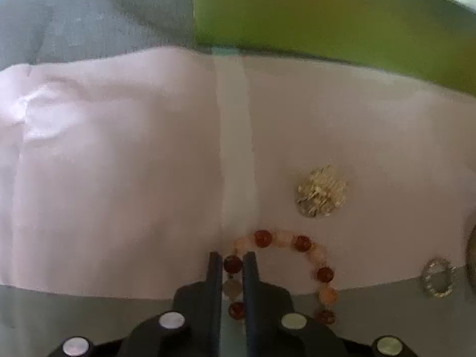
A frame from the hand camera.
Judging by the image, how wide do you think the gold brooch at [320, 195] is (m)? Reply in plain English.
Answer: Measured across, the gold brooch at [320, 195] comes to 0.025 m.
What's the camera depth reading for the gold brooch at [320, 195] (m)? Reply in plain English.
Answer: By my estimate, the gold brooch at [320, 195] is 0.134 m from the camera.
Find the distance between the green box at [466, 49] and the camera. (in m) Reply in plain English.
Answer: Along the camera's viewing axis, the green box at [466, 49] is 0.130 m out.
